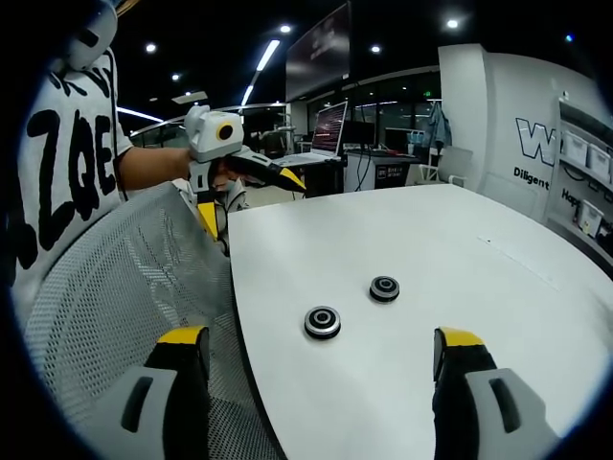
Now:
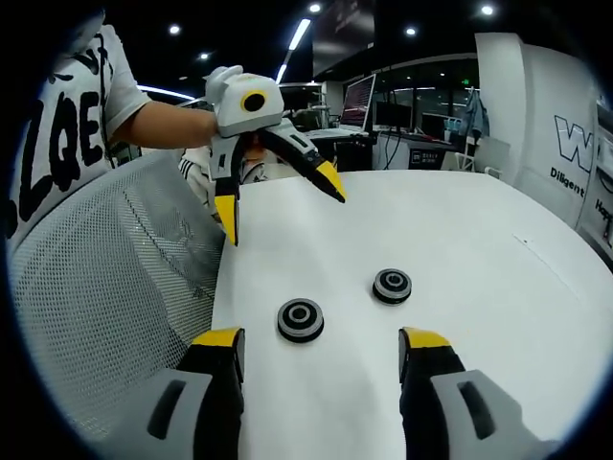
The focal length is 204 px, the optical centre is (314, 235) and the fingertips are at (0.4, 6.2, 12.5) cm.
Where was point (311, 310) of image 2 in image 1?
[331, 313]
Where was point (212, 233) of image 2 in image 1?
[220, 261]
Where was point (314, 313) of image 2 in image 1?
[333, 316]
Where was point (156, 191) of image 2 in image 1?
[172, 221]
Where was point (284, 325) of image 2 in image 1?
[311, 326]
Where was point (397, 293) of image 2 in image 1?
[389, 293]
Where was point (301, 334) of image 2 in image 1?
[325, 333]
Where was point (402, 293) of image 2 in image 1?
[393, 293]
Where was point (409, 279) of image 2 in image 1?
[397, 282]
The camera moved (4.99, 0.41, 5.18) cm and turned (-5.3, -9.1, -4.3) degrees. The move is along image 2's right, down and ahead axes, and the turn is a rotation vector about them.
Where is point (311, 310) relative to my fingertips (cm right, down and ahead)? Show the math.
Same point in image 1: (331, 313)
Lens distortion: small
Without the rotation = (331, 313) rotated by (5.3, 9.1, 4.3) degrees = (358, 296)
Shift in x = 358 − 311 = 47 px
Pixels from centre = 358 − 314 = 44 px
Depth = (focal length × move right − pixels from centre × move ahead) ÷ shift = (204 × 4.99 − 44 × 5.18) ÷ 47 = (1017.96 − 227.92) ÷ 47 = 790.04 ÷ 47 = 16.8 cm
Right of the camera ≈ -0.3 cm
Down from the camera ≈ 6.5 cm
Offset = (right, down, depth) − fingertips = (-0.3, 6.5, 16.8) − (0.4, 6.2, 12.5) = (-0.7, 0.3, 4.3) cm
Would closing now pinch that exact spot? no
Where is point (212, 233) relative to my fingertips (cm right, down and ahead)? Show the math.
Same point in image 1: (220, 261)
Lens distortion: small
Without the rotation = (220, 261) rotated by (5.3, 9.1, 4.3) degrees = (256, 236)
Shift in x = 256 − 212 = 44 px
Pixels from centre = 256 − 314 = -58 px
Depth = (focal length × move right − pixels from centre × move ahead) ÷ shift = (204 × 4.99 − (-58) × 5.18) ÷ 44 = (1017.96 − (-300.44)) ÷ 44 = 1318.4 ÷ 44 = 30.0 cm
Right of the camera ≈ -16.6 cm
Down from the camera ≈ -0.3 cm
Offset = (right, down, depth) − fingertips = (-16.6, -0.3, 30.0) − (0.4, 6.2, 12.5) = (-17.0, -6.5, 17.5) cm
Would closing now pinch that exact spot? no
